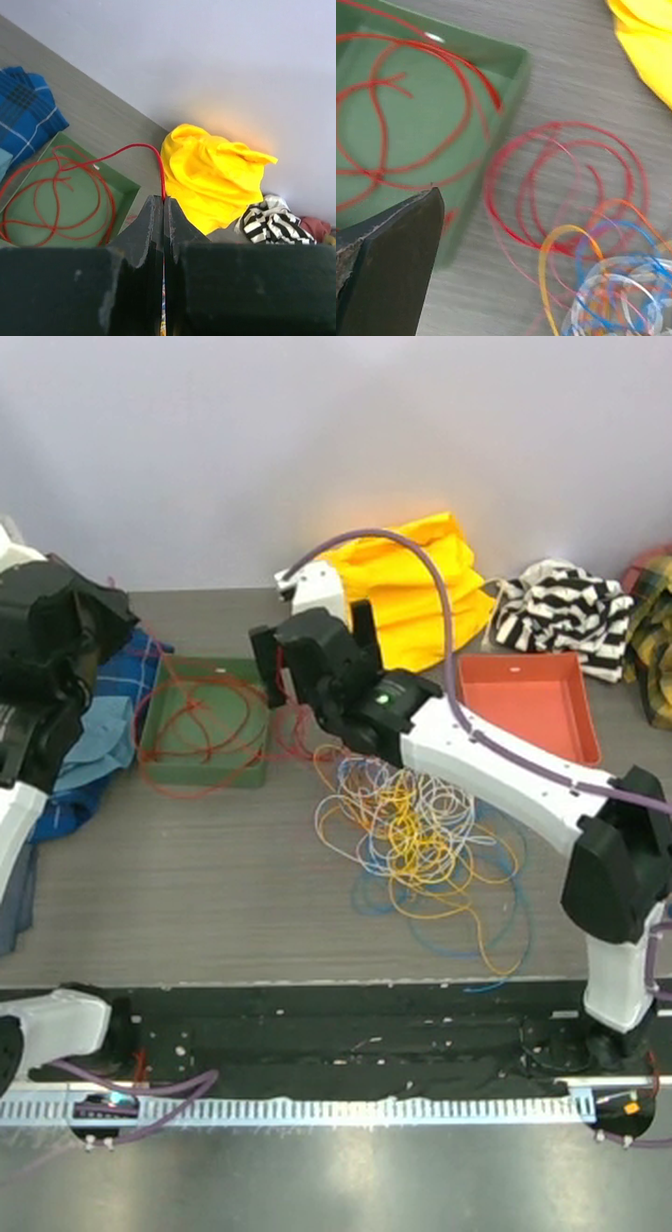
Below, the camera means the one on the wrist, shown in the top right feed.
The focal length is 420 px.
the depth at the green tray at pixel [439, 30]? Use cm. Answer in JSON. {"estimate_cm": 37}
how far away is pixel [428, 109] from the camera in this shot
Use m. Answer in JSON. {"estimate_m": 0.41}
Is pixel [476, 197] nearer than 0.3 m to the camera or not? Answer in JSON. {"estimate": false}
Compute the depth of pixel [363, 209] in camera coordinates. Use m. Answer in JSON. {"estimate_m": 0.39}
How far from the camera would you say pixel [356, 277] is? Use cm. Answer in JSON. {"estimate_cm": 10}
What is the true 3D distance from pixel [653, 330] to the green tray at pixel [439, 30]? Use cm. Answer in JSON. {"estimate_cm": 31}
